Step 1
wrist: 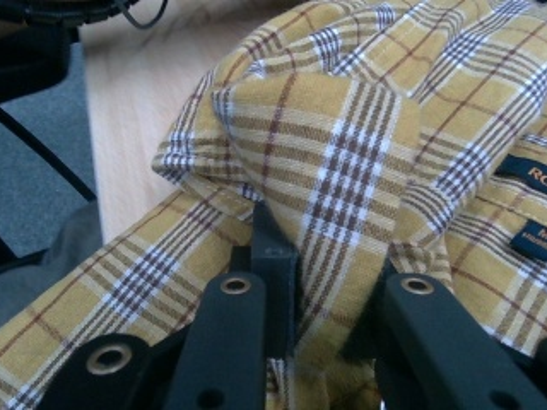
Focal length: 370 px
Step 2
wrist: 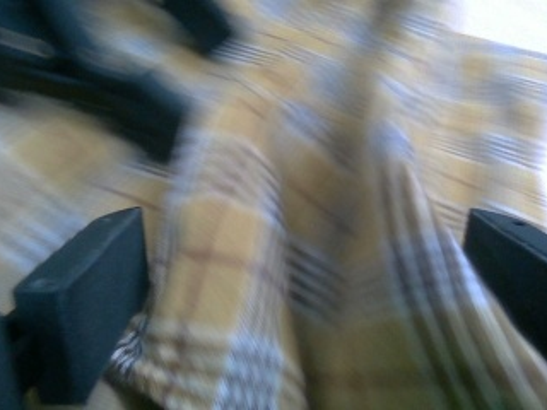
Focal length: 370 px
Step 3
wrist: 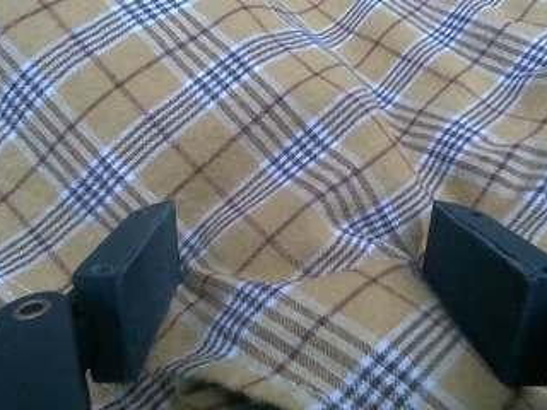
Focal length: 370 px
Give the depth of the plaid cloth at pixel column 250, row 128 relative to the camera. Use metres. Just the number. 0.147
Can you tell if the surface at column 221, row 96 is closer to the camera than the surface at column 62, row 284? no
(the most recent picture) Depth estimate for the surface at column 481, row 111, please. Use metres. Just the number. 0.165
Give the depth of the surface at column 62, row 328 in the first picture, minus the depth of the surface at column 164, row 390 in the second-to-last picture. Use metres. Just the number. 0.038
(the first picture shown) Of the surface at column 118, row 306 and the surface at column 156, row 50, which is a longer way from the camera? surface at column 156, row 50
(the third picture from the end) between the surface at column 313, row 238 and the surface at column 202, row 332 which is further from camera surface at column 313, row 238
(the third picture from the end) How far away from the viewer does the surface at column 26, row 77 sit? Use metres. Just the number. 0.208
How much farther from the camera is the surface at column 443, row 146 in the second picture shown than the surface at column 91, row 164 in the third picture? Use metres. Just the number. 0.054
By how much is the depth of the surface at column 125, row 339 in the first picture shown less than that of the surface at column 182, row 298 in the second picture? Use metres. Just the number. 0.028
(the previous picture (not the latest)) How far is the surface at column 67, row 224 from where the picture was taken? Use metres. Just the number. 0.123
